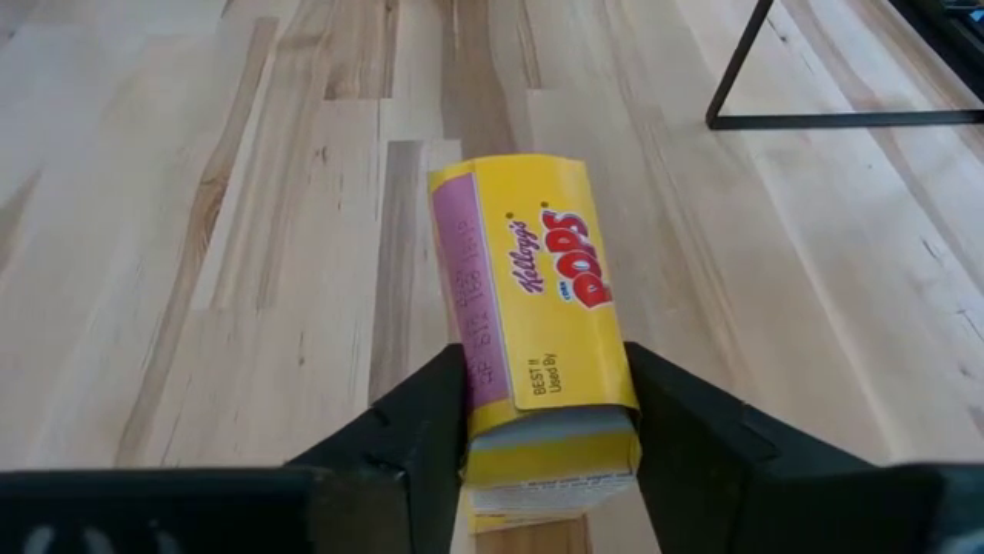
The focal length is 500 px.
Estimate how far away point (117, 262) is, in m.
0.249
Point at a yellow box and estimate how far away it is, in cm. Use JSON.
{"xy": [551, 397], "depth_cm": 8.4}
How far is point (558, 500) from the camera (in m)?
0.110
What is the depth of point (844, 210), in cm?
28.6
